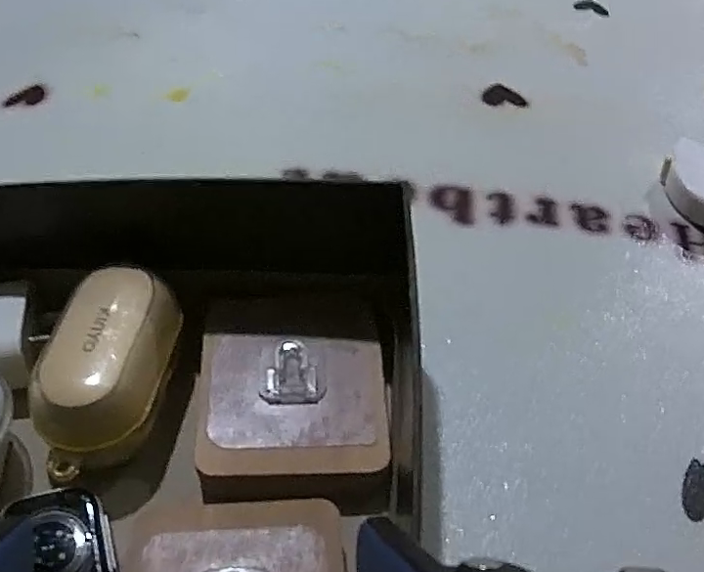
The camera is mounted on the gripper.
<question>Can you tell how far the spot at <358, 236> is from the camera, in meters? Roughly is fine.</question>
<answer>~0.25 m.</answer>
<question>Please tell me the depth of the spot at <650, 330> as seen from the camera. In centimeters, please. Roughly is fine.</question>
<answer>~28 cm.</answer>
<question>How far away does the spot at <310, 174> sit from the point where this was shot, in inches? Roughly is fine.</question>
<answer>~14 in.</answer>
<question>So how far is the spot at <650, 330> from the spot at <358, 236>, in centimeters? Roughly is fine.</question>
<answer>~13 cm.</answer>
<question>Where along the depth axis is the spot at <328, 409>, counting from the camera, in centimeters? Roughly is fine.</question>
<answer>~23 cm.</answer>
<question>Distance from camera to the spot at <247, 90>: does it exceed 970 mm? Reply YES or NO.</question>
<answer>NO.</answer>
